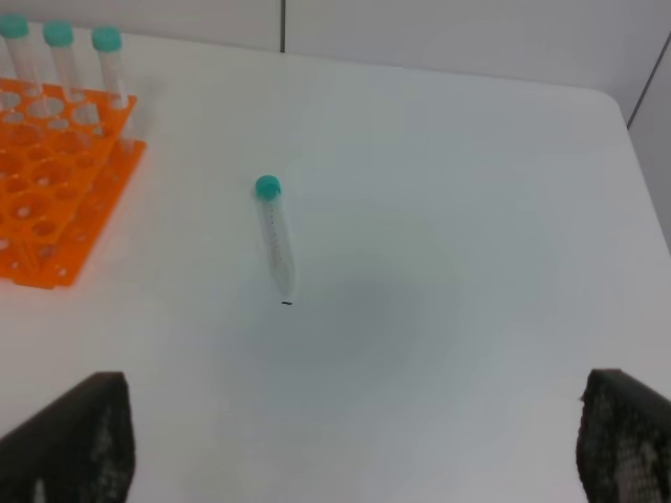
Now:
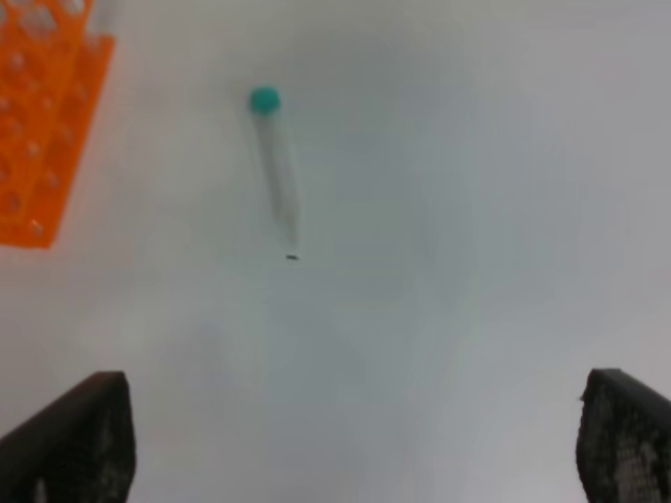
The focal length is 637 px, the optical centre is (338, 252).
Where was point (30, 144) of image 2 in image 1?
[70, 194]
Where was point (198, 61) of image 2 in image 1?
[214, 162]
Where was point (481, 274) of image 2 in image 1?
[463, 317]
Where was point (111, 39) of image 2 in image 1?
[143, 143]
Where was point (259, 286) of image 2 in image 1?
[261, 322]
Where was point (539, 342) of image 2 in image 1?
[521, 372]
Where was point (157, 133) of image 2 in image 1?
[175, 209]
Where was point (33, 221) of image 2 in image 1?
[57, 266]
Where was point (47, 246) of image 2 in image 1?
[67, 287]
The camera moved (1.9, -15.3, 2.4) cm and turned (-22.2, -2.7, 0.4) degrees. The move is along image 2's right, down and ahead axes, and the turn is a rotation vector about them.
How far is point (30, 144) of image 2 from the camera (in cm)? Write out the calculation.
In image 1: (70, 194)
Lens distortion: small
Corrected for the turn = (70, 194) rotated by (22.2, 2.7, -0.4) degrees = (74, -72)
Parallax in y = -72 − 144 = -216 px
Pixels from centre = -72 − 252 = -324 px
Depth = (focal length × move down − pixels from centre × move ahead) / parallax = (637 × (-15.3) − (-324) × 2.4) / (-216) = (-9746.1 − (-777.6)) / (-216) = -8968.5 / (-216) = 41.5 cm
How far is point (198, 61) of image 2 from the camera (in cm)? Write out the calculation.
In image 1: (214, 162)
Lens distortion: small
Corrected for the turn = (214, 162) rotated by (22.2, 2.7, -0.4) degrees = (228, -116)
Parallax in y = -116 − 61 = -177 px
Pixels from centre = -116 − 252 = -368 px
Depth = (focal length × move down − pixels from centre × move ahead) / parallax = (637 × (-15.3) − (-368) × 2.4) / (-177) = (-9746.1 − (-883.2)) / (-177) = -8862.9 / (-177) = 50.1 cm
